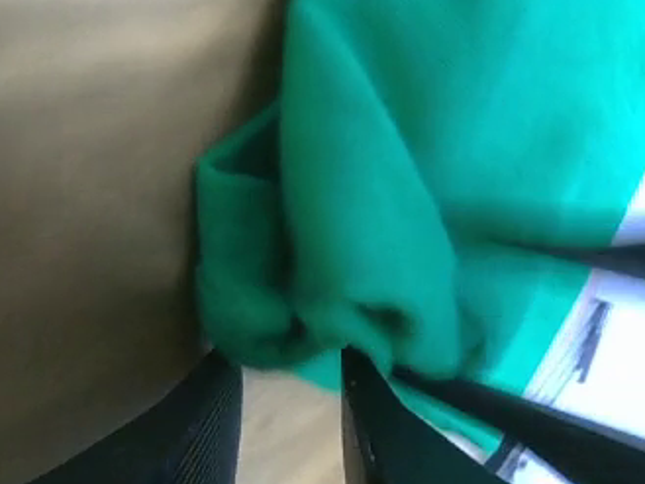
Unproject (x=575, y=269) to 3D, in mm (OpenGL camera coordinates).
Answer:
(49, -5, -149)

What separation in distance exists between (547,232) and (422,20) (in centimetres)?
5.1

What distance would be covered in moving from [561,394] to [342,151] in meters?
0.646

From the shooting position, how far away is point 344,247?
12.2 cm

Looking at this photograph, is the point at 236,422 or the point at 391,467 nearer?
the point at 391,467

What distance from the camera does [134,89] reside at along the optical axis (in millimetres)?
107

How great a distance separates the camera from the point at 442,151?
0.133 m

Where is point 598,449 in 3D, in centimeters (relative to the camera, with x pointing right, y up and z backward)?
(4.3, -3.2, -11.8)

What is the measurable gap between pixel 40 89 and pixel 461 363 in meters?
0.093

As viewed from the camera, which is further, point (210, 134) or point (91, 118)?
point (210, 134)

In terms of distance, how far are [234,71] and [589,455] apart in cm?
8.3

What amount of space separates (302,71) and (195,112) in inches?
0.71

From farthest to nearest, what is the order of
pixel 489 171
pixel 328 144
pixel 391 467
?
pixel 489 171
pixel 328 144
pixel 391 467

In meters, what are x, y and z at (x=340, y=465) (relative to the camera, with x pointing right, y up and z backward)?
(0.006, -0.071, -0.241)

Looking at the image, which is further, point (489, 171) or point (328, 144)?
point (489, 171)

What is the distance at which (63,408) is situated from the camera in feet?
0.387

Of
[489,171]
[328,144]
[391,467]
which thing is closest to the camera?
[391,467]

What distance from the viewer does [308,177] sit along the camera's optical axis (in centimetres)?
12.2

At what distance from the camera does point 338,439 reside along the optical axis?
0.752ft

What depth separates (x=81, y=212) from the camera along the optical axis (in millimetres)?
107

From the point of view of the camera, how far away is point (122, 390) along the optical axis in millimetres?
130

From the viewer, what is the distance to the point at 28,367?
0.357 feet

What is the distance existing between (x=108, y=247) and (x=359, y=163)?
0.041m
